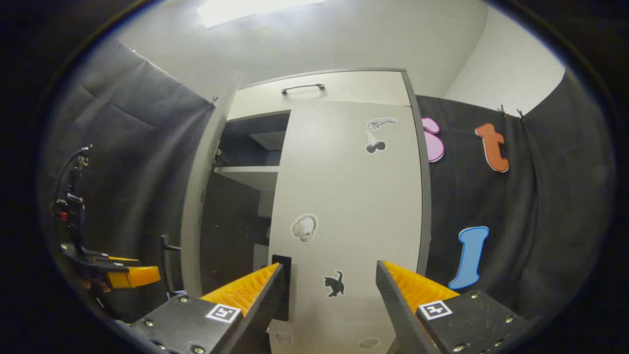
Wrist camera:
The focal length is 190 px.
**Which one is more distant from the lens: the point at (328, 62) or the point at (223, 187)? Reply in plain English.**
Looks like the point at (328, 62).

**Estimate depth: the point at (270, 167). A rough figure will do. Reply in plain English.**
The point at (270, 167) sits about 444 mm away.

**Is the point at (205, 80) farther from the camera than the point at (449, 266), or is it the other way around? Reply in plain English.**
The point at (205, 80).

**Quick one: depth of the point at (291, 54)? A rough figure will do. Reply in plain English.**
1525 mm, roughly.

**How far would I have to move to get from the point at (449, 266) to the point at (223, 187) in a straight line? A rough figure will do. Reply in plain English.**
roughly 838 mm

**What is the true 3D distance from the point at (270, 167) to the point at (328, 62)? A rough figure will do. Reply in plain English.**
I'd say 1772 mm.

